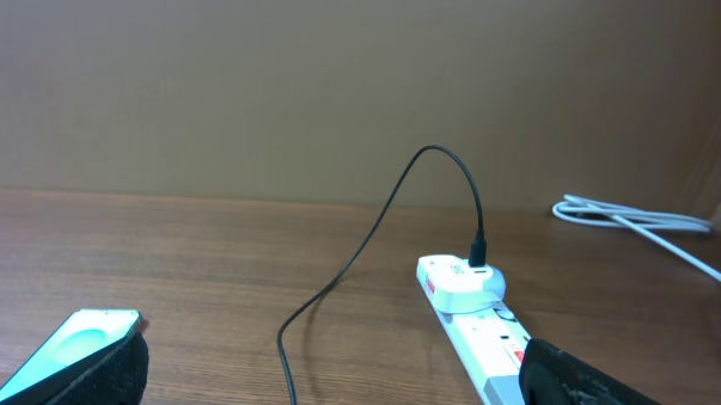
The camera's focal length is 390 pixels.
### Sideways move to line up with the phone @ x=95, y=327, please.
About 22.2 cm left.

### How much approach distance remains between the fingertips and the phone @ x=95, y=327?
About 20.6 cm.

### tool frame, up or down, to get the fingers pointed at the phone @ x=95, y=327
It's down in the gripper's frame.

